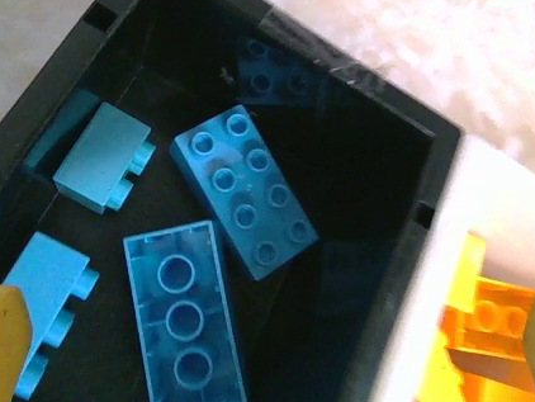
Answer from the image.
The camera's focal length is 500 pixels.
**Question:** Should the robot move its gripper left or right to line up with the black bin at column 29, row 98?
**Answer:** left

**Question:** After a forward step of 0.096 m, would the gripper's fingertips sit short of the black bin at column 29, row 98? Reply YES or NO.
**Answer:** NO

